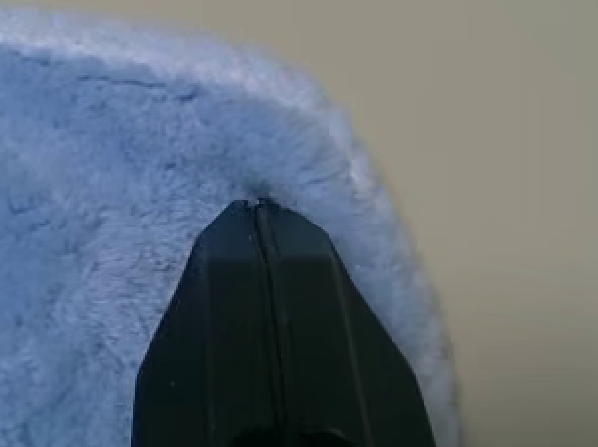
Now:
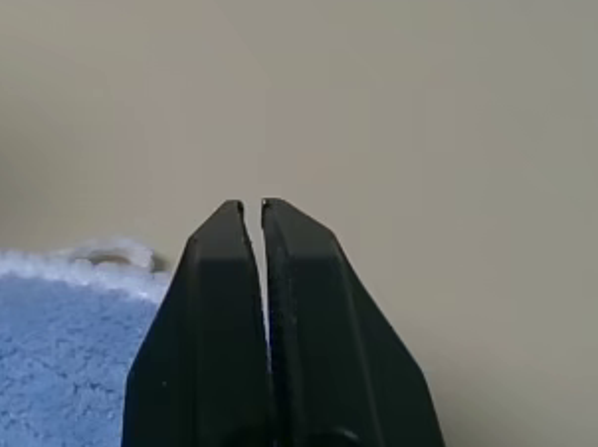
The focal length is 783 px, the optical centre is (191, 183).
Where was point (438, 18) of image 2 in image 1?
out of view
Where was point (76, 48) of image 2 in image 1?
out of view
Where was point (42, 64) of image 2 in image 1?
out of view
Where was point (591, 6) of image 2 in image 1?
out of view
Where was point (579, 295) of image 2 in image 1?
out of view
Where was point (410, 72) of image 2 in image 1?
out of view
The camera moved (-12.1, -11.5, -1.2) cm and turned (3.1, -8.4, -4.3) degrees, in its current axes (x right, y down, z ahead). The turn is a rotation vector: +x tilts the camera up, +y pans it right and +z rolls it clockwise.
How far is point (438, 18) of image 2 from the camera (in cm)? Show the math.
Match in image 1: out of view, so can't triangulate
Depth by eye ~ 27.7 cm
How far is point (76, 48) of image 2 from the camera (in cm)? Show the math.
Match in image 1: out of view, so can't triangulate
Depth by eye ~ 28.0 cm
